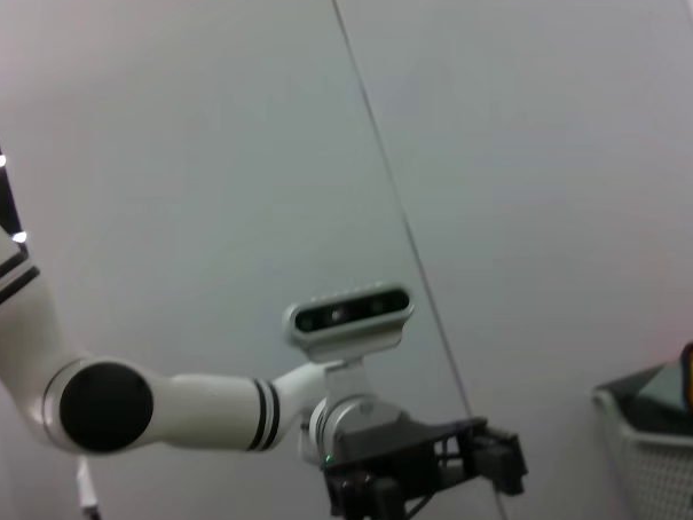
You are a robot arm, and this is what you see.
Q1. Find the real distance, not the image one, between point [635, 217] and point [143, 109]. Answer in cm.
A1. Taking depth into account, point [635, 217] and point [143, 109] are 55.4 centimeters apart.

Q2. Give me the depth of the box near [667, 442]. Answer in cm.
A2. Measured from the camera, the box near [667, 442] is 54.3 centimeters away.

Q3. Point [635, 217] and point [121, 376]: which of them is farther from the lens?
A3. In terms of distance to the camera, between point [635, 217] and point [121, 376] the larger belongs to point [635, 217].

Q4. Estimate how far from the lens point [430, 94] is. Answer in cm.
A4. From where the picture was taken, point [430, 94] is about 78.2 centimeters away.

Q5. Estimate the distance between the camera and point [119, 332]. Answer in cm.
A5. The z-distance from the camera to point [119, 332] is 73.0 centimeters.

Q6. How far does the box near [667, 442] sit from point [506, 278]? Answer in cm.
A6. The Euclidean distance from point [506, 278] to the box near [667, 442] measures 25.6 centimeters.

Q7. Measure how far point [430, 94] and point [119, 332] are from each other. Answer in cm.
A7. Going straight from point [430, 94] to point [119, 332] covers 42.5 centimeters.

